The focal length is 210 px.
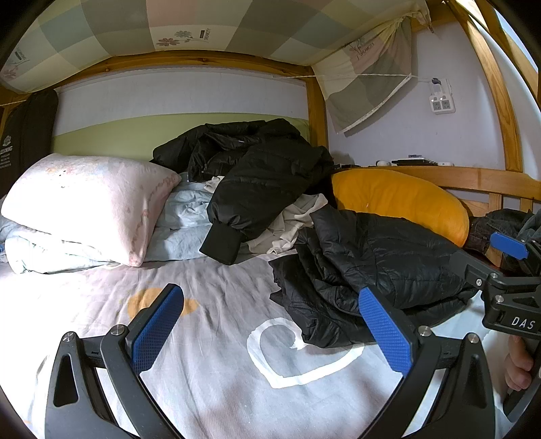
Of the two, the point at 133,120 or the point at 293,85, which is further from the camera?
the point at 293,85

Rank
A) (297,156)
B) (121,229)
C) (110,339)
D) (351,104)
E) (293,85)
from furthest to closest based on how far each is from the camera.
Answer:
(293,85)
(351,104)
(297,156)
(121,229)
(110,339)

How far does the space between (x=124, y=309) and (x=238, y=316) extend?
0.681ft

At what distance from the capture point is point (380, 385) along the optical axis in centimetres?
13.4

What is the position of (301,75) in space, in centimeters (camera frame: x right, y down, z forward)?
(20.5, -91.2, 103.3)

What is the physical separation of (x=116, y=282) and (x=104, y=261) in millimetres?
142

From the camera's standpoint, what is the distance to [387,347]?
0.07 m

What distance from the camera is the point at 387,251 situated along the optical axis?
0.721 feet

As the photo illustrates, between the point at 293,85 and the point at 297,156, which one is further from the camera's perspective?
the point at 293,85

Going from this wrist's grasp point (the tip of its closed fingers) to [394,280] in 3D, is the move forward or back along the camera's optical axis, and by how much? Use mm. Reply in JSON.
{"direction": "forward", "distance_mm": 45}

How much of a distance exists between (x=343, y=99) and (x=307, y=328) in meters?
1.04

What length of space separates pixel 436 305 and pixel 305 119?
1.22 m

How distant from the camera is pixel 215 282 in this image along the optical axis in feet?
1.33

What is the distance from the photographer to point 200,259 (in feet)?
1.74

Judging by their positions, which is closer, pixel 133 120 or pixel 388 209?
pixel 388 209

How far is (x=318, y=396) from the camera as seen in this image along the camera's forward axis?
0.14 meters

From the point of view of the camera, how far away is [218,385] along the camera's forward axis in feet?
0.52

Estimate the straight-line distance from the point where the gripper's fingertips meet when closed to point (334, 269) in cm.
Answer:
11.9

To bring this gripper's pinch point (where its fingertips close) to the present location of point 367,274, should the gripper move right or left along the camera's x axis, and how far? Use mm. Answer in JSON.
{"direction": "right", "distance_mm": 99}

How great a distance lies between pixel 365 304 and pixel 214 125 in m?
0.85

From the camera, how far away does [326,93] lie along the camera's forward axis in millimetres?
946

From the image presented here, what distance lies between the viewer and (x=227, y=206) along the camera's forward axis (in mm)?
508

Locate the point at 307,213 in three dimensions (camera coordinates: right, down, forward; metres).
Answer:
(0.117, -0.032, 0.615)

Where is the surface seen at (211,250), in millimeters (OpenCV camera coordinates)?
(-140, 65, 499)

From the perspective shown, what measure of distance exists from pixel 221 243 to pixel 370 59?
3.207 feet

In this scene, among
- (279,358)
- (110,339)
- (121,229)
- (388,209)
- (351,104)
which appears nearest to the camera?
(110,339)

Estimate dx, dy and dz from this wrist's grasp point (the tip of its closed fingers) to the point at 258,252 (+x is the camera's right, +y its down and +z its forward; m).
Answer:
(-0.027, 0.042, 0.427)
